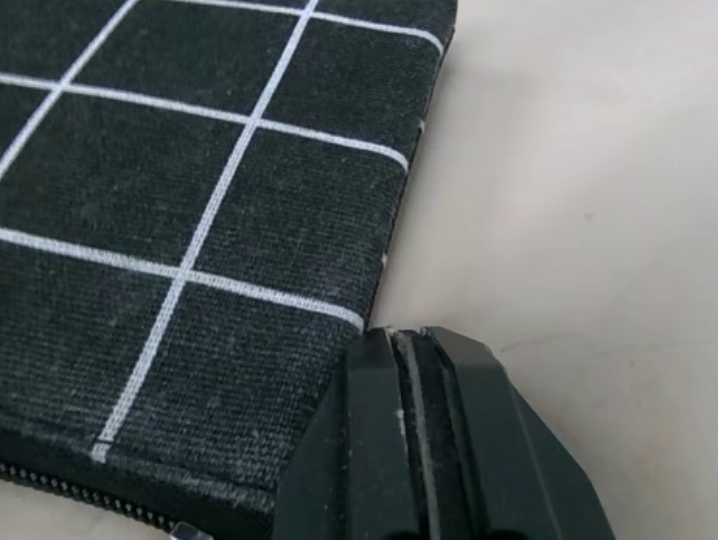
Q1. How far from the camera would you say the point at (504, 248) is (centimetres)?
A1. ~12.4 cm

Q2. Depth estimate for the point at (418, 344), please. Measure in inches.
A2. ~3.2 in

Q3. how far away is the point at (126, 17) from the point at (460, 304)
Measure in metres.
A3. ~0.101 m

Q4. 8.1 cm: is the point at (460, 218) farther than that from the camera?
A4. yes

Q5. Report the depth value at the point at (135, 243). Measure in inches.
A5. ~4.1 in

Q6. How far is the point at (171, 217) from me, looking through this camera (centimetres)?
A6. ~10.7 cm

